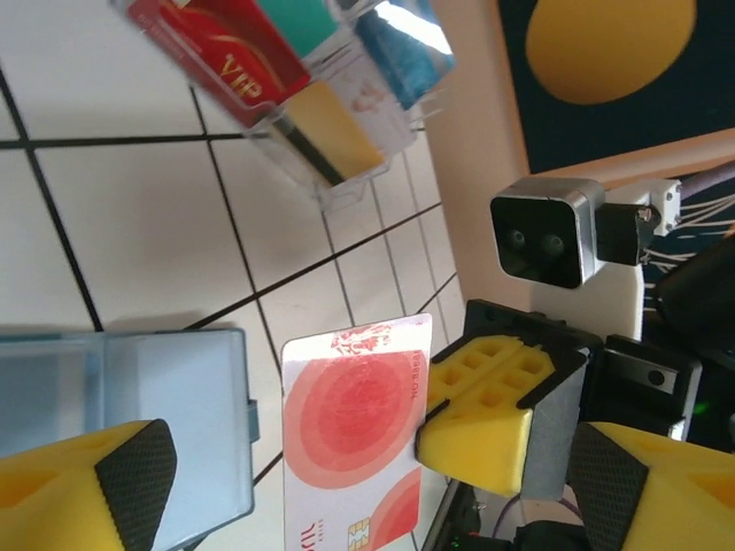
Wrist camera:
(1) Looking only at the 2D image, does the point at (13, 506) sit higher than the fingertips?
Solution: no
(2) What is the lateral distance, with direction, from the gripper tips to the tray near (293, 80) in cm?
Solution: left by 4.7
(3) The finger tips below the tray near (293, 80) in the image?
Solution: yes
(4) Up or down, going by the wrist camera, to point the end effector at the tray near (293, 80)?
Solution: up
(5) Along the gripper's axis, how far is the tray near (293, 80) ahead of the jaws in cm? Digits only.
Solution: 23.6
